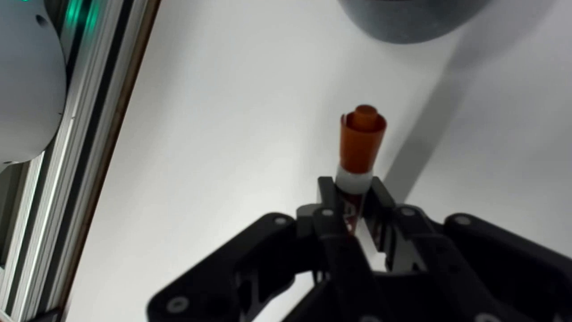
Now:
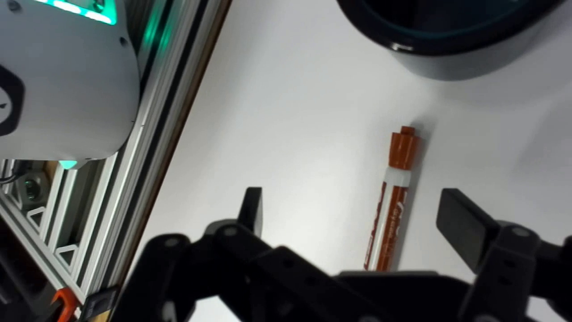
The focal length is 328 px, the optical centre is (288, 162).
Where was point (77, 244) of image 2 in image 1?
[2, 266]
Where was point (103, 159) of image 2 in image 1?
[26, 162]
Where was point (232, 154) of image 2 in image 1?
[181, 145]
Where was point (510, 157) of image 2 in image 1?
[468, 121]
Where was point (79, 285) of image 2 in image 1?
[9, 313]
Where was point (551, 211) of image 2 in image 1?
[510, 171]
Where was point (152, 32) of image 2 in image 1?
[75, 10]
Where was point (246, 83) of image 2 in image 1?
[191, 65]
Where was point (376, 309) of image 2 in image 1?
on the gripper
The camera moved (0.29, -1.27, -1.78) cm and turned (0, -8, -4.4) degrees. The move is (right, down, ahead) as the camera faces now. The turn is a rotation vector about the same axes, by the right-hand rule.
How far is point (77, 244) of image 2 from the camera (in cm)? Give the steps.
Match in image 1: (2, 266)
Lens distortion: small
Corrected for the turn = (2, 266) rotated by (0, 8, 4.4) degrees = (68, 237)
Parallax in x = 68 - 77 = -9 px, too small to triangulate
Depth by eye ~ 37.5 cm
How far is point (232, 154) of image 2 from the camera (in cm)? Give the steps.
Match in image 1: (181, 145)
Lens distortion: small
Corrected for the turn = (181, 145) rotated by (0, 8, 4.4) degrees = (231, 139)
Parallax in y = 139 - 154 = -15 px
Pixels from centre = 139 - 162 = -23 px
Depth = (focal length * move down - pixels from centre * move ahead) / parallax = (328 * (-1.27) - (-23) * (-1.78)) / (-15) = (-416.56 - 40.94) / (-15) = -457.5 / (-15) = 30.5 cm
